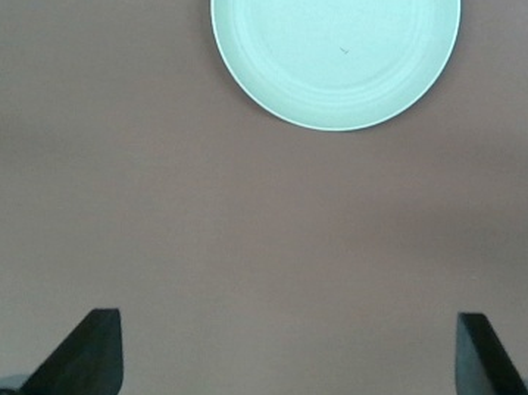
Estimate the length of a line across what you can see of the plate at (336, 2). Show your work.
Physical size ≈ 22.4 cm
Edges: (212, 4), (459, 4)
Apparent size = 459 − 212 = 247 px
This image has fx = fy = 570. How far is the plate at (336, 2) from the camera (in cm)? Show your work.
Distance = focal length × physical size ÷ apparent size = 570 × 22.4 ÷ 247 = 51.7 cm
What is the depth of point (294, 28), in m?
0.530
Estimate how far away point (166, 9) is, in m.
0.532
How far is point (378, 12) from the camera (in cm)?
52.7
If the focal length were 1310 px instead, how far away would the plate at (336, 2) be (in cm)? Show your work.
Distance = focal length × physical size ÷ apparent size = 1310 × 22.4 ÷ 247 = 118.8 cm
